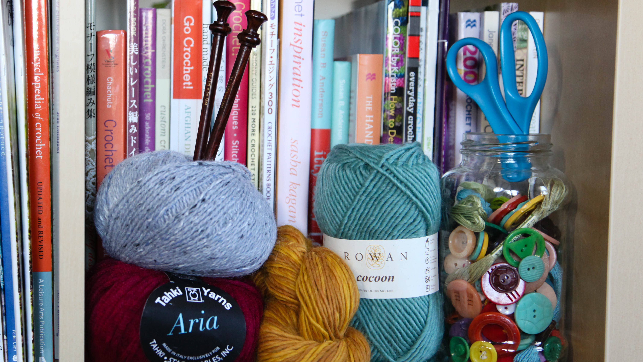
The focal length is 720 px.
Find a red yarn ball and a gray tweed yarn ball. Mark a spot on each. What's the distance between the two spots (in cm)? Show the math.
Red yarn ball: at (126, 316), depth ≈ 37.7 cm
Gray tweed yarn ball: at (184, 216), depth ≈ 37.2 cm
Offset across the image ≈ 6.1 cm
Depth offset = 37.7 - 37.2 = 0.5 cm
Distance = √(offset across the image² + depth offset²) = √(6.1² + 0.5²) = 6.1 cm
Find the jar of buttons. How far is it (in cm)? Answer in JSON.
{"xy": [505, 256], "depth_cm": 40.9}
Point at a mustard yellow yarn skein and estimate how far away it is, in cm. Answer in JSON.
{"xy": [309, 317], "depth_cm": 39.0}
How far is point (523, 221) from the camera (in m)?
0.412
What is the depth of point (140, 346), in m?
0.377
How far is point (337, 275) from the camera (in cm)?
39.4
